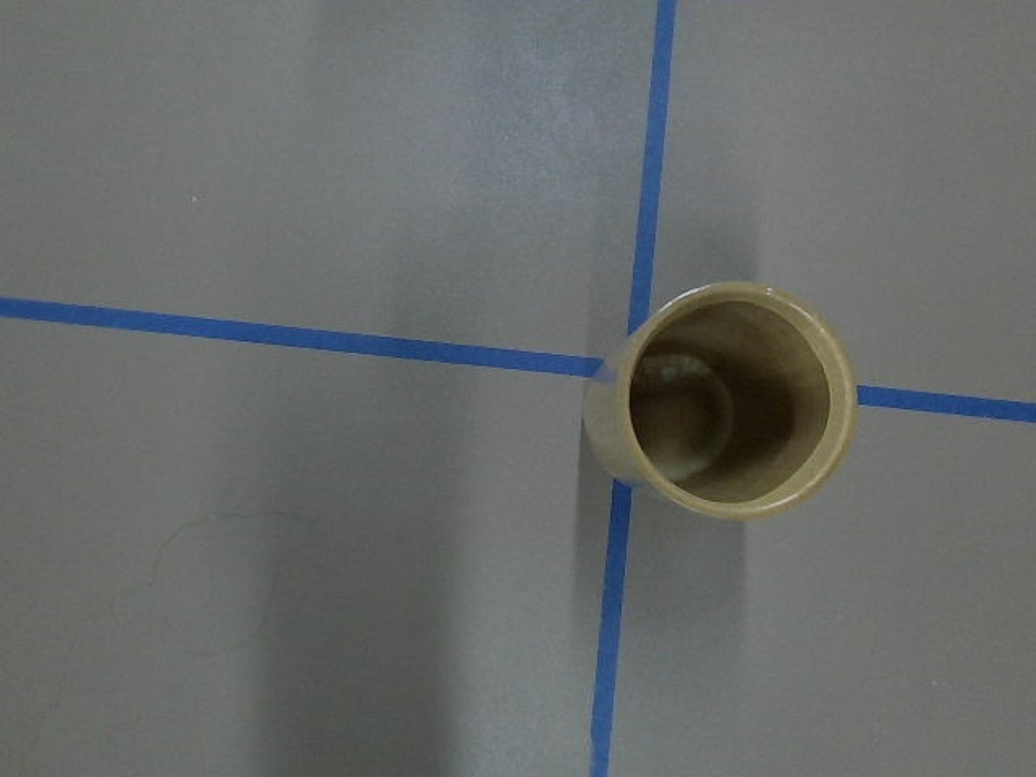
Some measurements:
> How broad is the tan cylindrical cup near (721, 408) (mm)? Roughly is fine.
86 millimeters
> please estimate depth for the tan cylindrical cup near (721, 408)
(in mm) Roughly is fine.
377 millimeters
